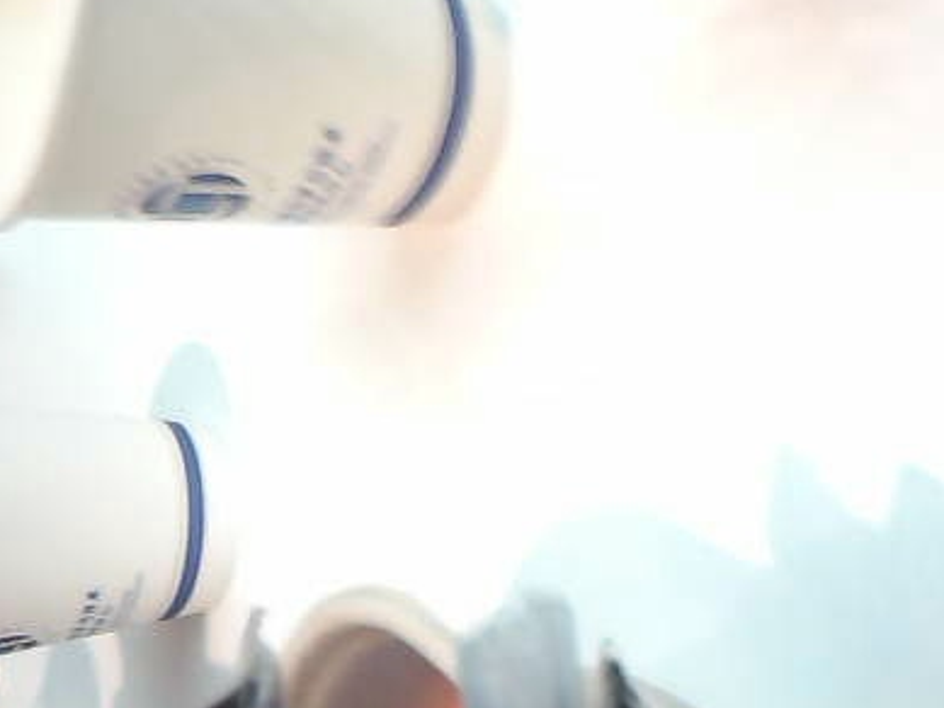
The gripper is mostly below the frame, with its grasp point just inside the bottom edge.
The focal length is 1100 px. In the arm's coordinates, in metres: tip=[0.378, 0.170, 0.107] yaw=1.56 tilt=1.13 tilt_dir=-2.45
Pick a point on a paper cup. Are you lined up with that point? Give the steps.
Paper cup: pixel (6, 529)
Going straight down, the gripper lands at: (938, 628)
Offset right in the picture ≈ -0.204 m
Offset up in the picture ≈ 0.003 m
Picture right, in the arm's axes = (cos(yaw), sin(yaw)) = (cos(1.56), sin(1.56)) = (0.011, 1.000)
Picture up, in the arm's axes = (-sin(yaw), cos(yaw)) = (-1.000, 0.011)
Move = offset right · picture right + offset up · picture up = -0.204 · (0.011, 1.000) + 0.003 · (-1.000, 0.011) = (-0.005, -0.204) m
Target = tip + move = (0.378, 0.170) + (-0.005, -0.204) = (0.373, -0.034) m
Distance to move = √((-0.005)² + (-0.204)²) = 0.204 m
Lined up (within 0.02 m)? 0.204 ≥ 0.02, so no
